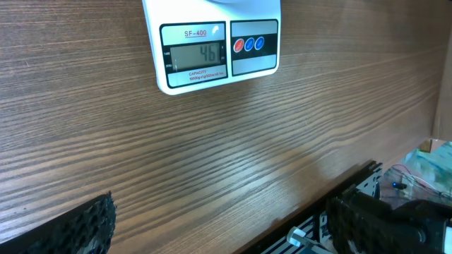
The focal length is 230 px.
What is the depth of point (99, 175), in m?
0.204
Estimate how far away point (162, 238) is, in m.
0.252
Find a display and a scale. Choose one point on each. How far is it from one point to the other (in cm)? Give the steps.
Display: at (192, 56), depth ≈ 21.2 cm
Scale: at (215, 37), depth ≈ 22.0 cm
Difference across the image ≈ 3.0 cm
Depth difference = 22.0 − 21.2 = 0.8 cm
Distance = √(difference across the image² + depth difference²) = √(3.0² + 0.8²) = 3.1 cm
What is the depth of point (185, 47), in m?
0.206
